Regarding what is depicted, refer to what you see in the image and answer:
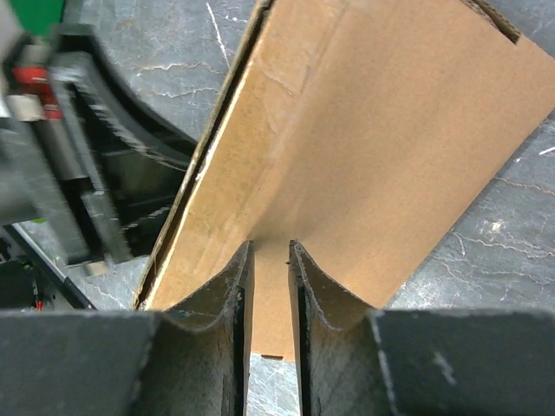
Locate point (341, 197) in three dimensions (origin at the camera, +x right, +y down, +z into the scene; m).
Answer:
(0.031, -0.005, 0.159)

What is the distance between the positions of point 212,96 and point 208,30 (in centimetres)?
4.7

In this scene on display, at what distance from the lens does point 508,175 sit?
17.7cm

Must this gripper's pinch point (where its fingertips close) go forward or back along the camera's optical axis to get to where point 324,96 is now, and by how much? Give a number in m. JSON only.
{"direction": "back", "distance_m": 0.021}

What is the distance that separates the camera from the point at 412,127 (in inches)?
5.82

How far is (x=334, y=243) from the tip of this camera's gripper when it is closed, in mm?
40

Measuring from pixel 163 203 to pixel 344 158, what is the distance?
0.092 metres

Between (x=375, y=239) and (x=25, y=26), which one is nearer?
(x=375, y=239)

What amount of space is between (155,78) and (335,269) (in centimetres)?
21.4

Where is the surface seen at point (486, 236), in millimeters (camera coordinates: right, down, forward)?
(117, 15, 187)

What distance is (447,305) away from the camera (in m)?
0.203

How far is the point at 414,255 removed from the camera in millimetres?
192

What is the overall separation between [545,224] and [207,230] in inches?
6.71

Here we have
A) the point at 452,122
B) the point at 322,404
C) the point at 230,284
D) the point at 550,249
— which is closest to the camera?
the point at 322,404

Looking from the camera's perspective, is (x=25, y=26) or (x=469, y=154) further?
(x=25, y=26)

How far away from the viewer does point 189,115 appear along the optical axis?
0.880ft

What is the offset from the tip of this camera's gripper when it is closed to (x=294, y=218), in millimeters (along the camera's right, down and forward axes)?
(11, -13, 9)

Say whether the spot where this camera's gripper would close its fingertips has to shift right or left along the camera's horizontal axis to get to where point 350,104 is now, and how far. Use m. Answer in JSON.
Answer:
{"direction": "right", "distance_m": 0.032}

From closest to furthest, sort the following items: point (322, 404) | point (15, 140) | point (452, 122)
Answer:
point (322, 404) < point (15, 140) < point (452, 122)

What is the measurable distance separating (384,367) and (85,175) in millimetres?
139

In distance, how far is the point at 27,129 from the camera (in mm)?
118

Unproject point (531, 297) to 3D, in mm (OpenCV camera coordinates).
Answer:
(138, 48, 182)

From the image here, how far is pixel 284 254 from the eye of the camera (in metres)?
0.166

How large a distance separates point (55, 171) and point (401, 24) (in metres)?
0.143

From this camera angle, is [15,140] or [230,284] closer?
[230,284]

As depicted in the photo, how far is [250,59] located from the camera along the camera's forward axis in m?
0.116

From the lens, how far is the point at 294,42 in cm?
11.6
